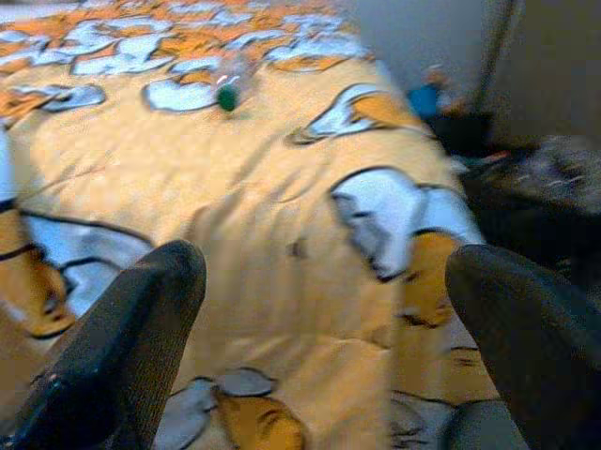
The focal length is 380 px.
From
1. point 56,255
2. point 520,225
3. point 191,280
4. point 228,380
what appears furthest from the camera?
point 520,225

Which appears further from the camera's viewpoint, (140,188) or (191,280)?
(140,188)

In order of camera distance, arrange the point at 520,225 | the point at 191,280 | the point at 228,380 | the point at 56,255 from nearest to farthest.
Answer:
the point at 191,280 → the point at 56,255 → the point at 228,380 → the point at 520,225

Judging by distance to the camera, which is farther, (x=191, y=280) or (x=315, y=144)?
(x=315, y=144)

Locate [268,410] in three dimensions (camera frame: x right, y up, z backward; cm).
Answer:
(-3.5, -21.5, -42.3)

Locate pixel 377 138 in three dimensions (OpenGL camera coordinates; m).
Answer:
(0.080, 0.085, -0.384)

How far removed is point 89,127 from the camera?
0.406 meters

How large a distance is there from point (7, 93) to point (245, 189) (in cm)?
35.6

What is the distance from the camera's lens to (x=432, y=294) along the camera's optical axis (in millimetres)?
351

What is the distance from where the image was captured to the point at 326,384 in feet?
1.236

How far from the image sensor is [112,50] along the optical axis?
0.665 m

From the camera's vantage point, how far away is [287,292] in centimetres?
34.6

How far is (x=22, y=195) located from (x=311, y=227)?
25.6 centimetres

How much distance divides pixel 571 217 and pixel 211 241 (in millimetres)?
826

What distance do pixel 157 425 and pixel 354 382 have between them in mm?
319

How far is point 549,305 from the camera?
6.7 cm

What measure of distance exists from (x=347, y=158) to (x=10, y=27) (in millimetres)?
881

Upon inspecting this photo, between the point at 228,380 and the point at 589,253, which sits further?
the point at 589,253

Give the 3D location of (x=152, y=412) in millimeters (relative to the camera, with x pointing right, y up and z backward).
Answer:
(-27, -36, -69)

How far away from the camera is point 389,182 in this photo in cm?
33.9

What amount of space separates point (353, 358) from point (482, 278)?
0.293 metres

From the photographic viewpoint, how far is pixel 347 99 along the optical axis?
0.453 meters

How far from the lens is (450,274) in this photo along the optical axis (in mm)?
102
